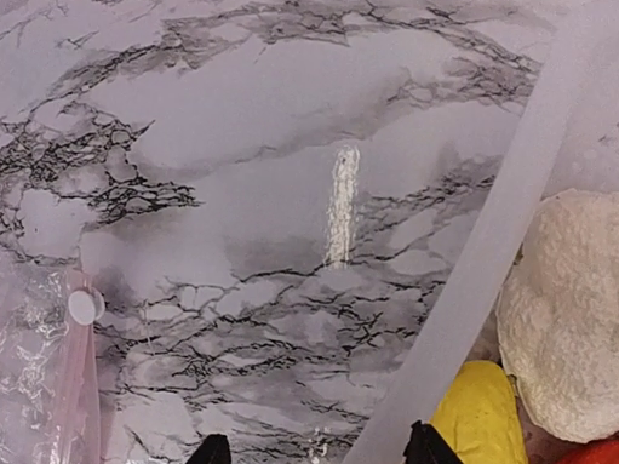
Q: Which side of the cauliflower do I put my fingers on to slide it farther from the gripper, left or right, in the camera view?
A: left
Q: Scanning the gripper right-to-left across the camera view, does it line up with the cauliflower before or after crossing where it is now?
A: before
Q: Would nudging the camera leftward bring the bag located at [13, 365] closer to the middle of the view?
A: yes
